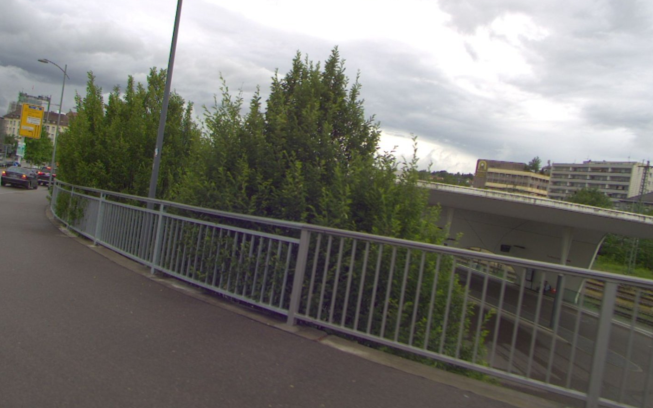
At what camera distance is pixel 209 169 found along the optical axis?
237 inches

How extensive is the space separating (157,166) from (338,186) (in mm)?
4484

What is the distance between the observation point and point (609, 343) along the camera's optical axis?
31.1 m

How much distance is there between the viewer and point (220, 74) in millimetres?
5624

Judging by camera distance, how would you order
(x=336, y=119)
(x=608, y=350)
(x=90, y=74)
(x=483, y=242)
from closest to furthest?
(x=336, y=119) → (x=90, y=74) → (x=608, y=350) → (x=483, y=242)

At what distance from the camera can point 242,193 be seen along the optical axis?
202 inches

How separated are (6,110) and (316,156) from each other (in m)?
58.1

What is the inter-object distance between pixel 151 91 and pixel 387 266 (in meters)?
7.15

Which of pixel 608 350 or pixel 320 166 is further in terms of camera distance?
pixel 608 350

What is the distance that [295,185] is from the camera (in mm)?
5354

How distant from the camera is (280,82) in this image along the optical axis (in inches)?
249

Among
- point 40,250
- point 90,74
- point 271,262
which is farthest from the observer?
point 90,74

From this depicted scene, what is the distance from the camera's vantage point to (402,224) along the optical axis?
5520 mm

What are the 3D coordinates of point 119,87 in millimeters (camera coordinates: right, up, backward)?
(-4663, 2522, -9903)

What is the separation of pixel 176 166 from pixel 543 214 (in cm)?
1962

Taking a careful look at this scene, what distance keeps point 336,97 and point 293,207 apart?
78.3 inches

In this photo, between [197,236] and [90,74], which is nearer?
[197,236]

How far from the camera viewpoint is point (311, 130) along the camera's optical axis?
218 inches

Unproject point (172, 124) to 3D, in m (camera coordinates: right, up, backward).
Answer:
(-3.56, 1.78, -10.28)

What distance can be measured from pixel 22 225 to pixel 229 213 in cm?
719

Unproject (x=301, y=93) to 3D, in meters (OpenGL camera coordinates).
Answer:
(-0.33, 1.36, -5.85)

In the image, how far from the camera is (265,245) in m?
5.10

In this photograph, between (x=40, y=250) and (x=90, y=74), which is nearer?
(x=40, y=250)
